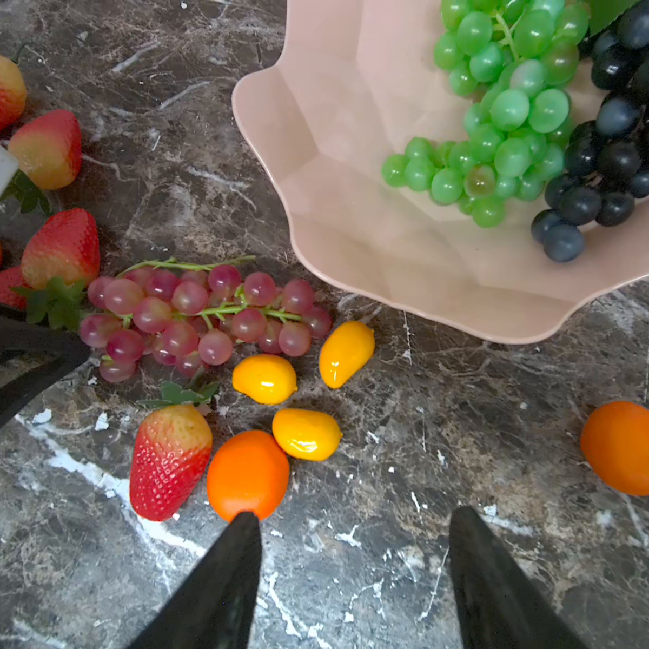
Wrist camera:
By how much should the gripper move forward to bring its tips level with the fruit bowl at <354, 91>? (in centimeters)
21.7 cm.
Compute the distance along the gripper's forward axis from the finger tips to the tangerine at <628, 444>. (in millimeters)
73 mm.
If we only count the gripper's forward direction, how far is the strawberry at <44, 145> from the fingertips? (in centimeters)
20.0 cm.
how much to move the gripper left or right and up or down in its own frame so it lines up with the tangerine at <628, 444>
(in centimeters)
Right 13.8 cm and down 4.6 cm.
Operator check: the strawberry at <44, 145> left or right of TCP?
Left.
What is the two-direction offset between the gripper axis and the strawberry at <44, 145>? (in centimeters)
Left 20.0 cm and up 7.7 cm.
